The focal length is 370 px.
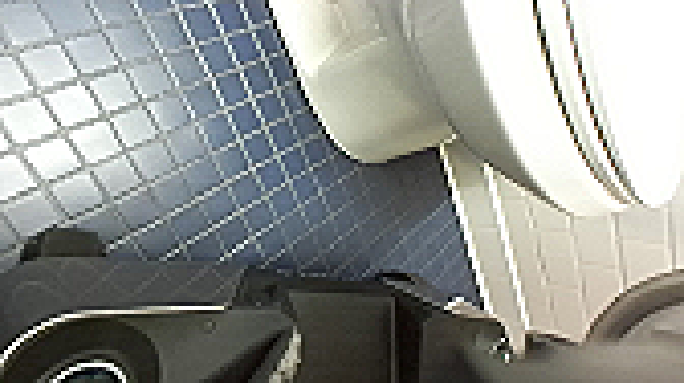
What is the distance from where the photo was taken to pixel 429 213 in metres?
0.905

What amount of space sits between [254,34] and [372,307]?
478 millimetres

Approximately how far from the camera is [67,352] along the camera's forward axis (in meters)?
0.247

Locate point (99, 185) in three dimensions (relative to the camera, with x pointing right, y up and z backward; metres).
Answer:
(-0.313, 0.022, -0.479)

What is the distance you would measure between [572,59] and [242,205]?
48.2cm

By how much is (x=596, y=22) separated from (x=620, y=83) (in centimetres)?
6.9

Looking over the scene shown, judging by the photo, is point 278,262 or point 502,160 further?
point 278,262

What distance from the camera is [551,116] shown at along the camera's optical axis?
343 millimetres

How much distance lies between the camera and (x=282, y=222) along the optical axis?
0.654 metres

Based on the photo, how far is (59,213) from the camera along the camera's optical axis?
0.454m

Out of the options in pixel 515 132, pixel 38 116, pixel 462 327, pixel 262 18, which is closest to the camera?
pixel 515 132

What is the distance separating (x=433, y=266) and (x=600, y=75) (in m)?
0.675

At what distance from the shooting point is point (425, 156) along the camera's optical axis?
0.891m

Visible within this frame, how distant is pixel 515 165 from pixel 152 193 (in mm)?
476

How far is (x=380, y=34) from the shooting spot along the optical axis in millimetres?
540

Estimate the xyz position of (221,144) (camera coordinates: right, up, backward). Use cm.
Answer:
(-18.3, 9.1, -58.0)

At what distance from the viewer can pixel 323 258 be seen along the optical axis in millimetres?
713

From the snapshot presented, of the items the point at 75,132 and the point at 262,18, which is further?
the point at 262,18

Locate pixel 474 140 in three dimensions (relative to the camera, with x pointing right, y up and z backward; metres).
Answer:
(0.161, 0.072, -0.428)

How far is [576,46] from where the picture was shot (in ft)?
0.982

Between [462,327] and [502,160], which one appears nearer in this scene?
[502,160]

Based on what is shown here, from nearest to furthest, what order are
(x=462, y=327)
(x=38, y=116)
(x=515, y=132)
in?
(x=515, y=132), (x=38, y=116), (x=462, y=327)

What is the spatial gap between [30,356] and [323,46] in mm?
590
